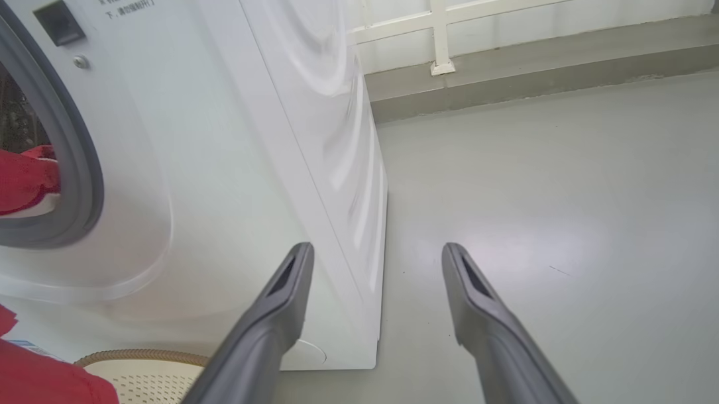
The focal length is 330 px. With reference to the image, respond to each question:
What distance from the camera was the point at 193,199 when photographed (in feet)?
0.788

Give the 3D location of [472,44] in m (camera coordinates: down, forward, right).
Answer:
(-0.496, 1.005, 0.355)

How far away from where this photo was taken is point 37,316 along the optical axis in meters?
0.421

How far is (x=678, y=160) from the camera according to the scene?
1.868ft

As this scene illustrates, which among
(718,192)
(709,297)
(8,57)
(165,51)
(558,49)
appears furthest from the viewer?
(558,49)

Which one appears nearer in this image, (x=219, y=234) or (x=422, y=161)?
(x=219, y=234)

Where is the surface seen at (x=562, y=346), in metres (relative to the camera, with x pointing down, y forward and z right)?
(0.185, 0.407, 0.258)

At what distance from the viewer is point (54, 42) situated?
190 mm

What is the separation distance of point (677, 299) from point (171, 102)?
600mm

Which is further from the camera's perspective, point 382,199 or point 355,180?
point 382,199

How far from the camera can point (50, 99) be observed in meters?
0.216

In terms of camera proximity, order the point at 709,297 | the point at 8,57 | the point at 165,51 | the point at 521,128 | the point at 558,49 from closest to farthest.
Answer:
the point at 165,51, the point at 8,57, the point at 709,297, the point at 521,128, the point at 558,49

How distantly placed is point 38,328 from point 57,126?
1.293 ft

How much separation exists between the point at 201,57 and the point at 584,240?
57.2 cm

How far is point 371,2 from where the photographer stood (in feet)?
2.961

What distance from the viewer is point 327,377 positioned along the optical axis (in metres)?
0.460

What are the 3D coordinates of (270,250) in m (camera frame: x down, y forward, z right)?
(0.040, 0.273, -0.074)

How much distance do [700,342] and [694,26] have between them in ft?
3.067

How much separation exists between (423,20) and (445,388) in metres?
0.848

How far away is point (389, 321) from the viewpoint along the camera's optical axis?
1.625 ft

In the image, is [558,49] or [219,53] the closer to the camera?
[219,53]

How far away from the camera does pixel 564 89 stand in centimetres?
83.9

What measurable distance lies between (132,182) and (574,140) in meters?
0.782
